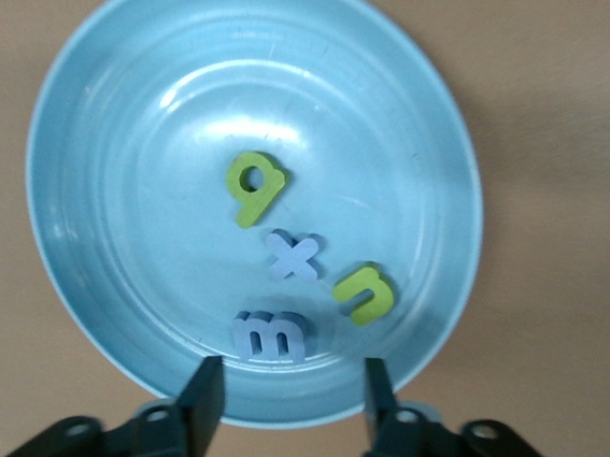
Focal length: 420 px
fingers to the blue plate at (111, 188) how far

~0.128 m

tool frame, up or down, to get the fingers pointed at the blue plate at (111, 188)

up

